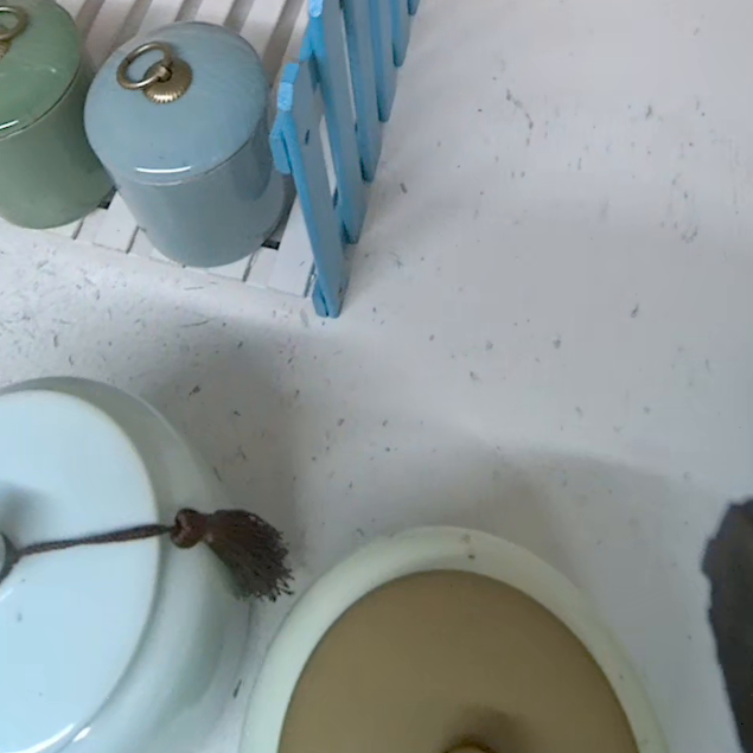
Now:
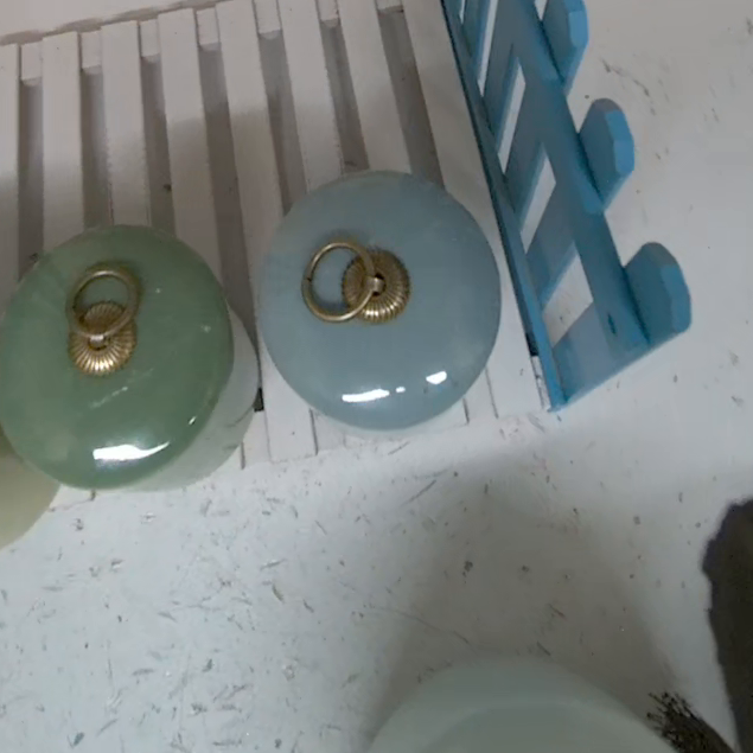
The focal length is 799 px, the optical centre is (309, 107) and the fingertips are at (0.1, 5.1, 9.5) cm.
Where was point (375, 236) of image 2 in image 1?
[186, 53]
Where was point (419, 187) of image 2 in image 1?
[233, 40]
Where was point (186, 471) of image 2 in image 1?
[28, 212]
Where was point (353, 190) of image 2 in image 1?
[189, 24]
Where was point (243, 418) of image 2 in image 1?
[89, 205]
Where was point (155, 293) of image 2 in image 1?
[32, 33]
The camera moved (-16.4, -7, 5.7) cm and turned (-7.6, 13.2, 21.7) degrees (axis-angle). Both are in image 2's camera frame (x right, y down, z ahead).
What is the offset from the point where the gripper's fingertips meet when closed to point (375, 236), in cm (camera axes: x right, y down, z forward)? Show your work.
In image 1: (186, 53)
Lens distortion: small
Without the rotation = (186, 53) rotated by (7.6, -13.2, -21.7) degrees = (-46, 30)
Parallax in x = -46 - 375 = -421 px
Pixels from centre = -46 - 309 = -355 px
Depth = (focal length * move right - pixels from centre * move ahead) / parallax = (799 * (-16.4) - (-355) * 5.7) / (-421) = (-13103.6 - (-2023.5)) / (-421) = -11080.1 / (-421) = 26.3 cm
Right of the camera ≈ 2.2 cm
Down from the camera ≈ 4.0 cm
Offset = (right, down, depth) - fingertips = (2.2, 4.0, 26.3) - (0.1, 5.1, 9.5) = (2.1, -1.1, 16.8) cm
If I closed now, would that point be between the fingertips? no
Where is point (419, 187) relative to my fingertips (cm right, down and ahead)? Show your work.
In image 1: (233, 40)
Lens distortion: small
Without the rotation = (233, 40) rotated by (7.6, -13.2, -21.7) degrees = (-1, -1)
Parallax in x = -1 - 419 = -420 px
Pixels from centre = -1 - 309 = -310 px
Depth = (focal length * move right - pixels from centre * move ahead) / parallax = (799 * (-16.4) - (-310) * 5.7) / (-420) = (-13103.6 - (-1767)) / (-420) = -11336.6 / (-420) = 27.0 cm
Right of the camera ≈ 3.7 cm
Down from the camera ≈ 2.5 cm
Offset = (right, down, depth) - fingertips = (3.7, 2.5, 27.0) - (0.1, 5.1, 9.5) = (3.6, -2.6, 17.5) cm
If I closed now, would that point be between the fingertips? no
